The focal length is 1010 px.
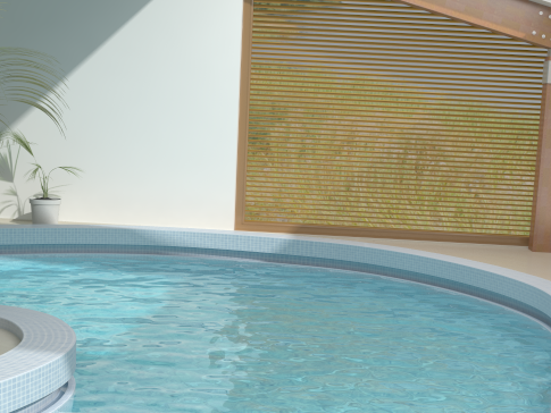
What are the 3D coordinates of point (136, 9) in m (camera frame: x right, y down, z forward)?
(-1.82, -2.58, 13.54)

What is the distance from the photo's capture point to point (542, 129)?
515 inches

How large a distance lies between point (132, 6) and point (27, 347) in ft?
25.7

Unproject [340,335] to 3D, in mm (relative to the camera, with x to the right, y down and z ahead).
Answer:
(574, 1144, 8861)

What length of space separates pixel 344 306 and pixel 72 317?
275 cm

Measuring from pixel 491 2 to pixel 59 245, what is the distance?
20.6 ft

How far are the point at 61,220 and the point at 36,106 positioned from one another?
8.57 meters

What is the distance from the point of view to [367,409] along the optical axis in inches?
262

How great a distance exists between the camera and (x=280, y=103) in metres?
23.6

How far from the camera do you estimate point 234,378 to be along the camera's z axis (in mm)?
7289

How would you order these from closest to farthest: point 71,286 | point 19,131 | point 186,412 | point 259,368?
point 186,412 → point 259,368 → point 71,286 → point 19,131

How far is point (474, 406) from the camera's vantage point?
681 centimetres

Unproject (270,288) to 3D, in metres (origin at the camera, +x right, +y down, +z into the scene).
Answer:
(-0.05, 0.91, 11.02)

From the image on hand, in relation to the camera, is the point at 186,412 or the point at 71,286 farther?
the point at 71,286

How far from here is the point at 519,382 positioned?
295 inches

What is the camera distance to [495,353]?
8.42m

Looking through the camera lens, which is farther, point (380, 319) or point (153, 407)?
point (380, 319)

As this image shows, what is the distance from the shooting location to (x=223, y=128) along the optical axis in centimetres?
1362

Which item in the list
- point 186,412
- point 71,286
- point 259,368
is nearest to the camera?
point 186,412

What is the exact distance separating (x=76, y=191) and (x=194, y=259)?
2.10 m

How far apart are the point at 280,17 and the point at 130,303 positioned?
555 cm

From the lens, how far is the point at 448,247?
1318 centimetres

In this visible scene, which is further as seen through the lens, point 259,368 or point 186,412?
point 259,368
